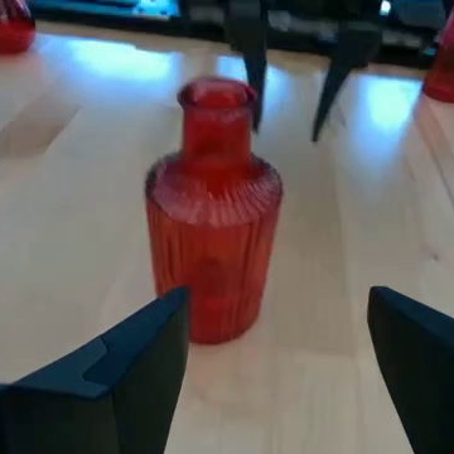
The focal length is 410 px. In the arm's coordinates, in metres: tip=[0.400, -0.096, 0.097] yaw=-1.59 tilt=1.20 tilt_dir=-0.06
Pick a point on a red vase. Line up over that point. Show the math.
Red vase: pixel (213, 187)
Where the gripper would land: (237, 451)
Error right in the picture: about -0.020 m
Error up in the picture: about 0.061 m
Picture right, in the arm's axes = (cos(yaw), sin(yaw)) = (cos(-1.59), sin(-1.59)) = (-0.019, -1.000)
Picture up, in the arm's axes = (-sin(yaw), cos(yaw)) = (1.000, -0.019)
Move = error right * picture right + error up * picture up = -0.020 * (-0.019, -1.000) + 0.061 * (1.000, -0.019) = (0.061, 0.019) m
New position = tip + move = (0.400, -0.096) + (0.061, 0.019) = (0.461, -0.077) m
Length of the move = sqrt(0.061^2 + 0.019^2) = 0.064 m
Lined up to begin with (within 0.02 m)? 0.064 >= 0.02, so no
